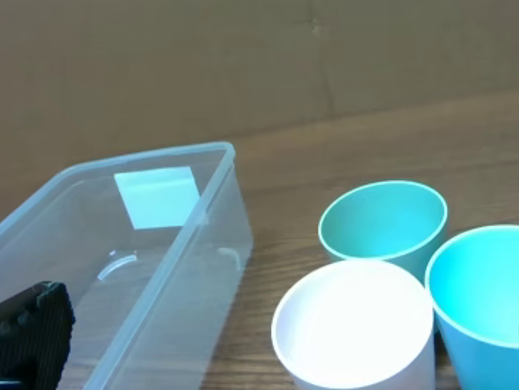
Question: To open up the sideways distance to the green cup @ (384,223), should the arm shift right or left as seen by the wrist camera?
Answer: Left

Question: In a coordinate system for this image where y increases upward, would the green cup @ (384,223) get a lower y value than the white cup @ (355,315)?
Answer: No

